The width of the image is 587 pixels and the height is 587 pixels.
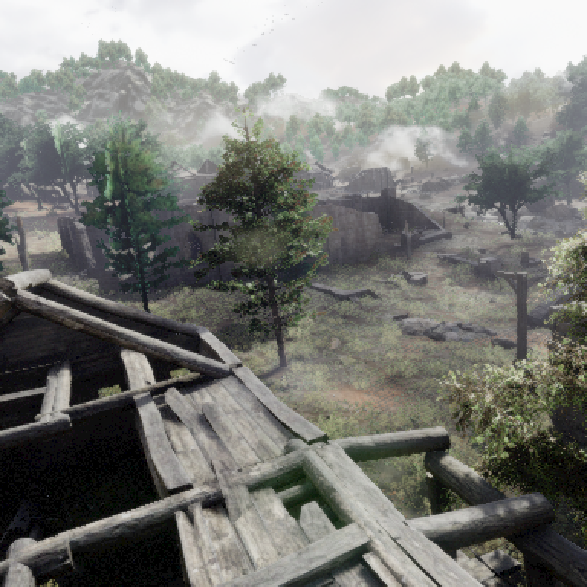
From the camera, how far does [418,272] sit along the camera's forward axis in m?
43.3

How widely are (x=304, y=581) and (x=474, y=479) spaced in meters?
3.95

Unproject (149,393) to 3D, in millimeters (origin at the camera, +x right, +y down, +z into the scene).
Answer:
(-3445, 2400, 11460)

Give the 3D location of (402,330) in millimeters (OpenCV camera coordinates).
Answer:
(6270, 2219, 28480)

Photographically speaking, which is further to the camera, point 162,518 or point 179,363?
point 179,363

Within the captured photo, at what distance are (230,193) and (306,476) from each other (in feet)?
48.5

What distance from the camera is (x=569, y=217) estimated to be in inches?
3139

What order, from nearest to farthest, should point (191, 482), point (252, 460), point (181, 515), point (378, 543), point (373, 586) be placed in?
point (373, 586) → point (378, 543) → point (181, 515) → point (191, 482) → point (252, 460)

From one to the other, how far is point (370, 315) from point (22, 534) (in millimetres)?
22633

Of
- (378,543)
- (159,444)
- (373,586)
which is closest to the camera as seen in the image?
(373,586)

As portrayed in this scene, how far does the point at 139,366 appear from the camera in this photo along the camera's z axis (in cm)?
1341

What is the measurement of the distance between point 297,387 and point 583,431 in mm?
10422

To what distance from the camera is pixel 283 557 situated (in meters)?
6.25

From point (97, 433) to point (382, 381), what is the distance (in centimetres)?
1175

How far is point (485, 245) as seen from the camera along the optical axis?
50.3 m

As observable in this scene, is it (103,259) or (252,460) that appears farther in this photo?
(103,259)

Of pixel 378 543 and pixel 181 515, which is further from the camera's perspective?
pixel 181 515

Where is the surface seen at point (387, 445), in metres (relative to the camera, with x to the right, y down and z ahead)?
(1.65, 2.70, 8.65)

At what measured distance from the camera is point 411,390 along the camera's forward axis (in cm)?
2080

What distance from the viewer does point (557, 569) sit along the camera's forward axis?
674 centimetres

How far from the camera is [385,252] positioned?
161ft

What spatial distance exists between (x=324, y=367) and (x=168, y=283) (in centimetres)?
1942

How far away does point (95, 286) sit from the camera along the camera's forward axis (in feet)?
121
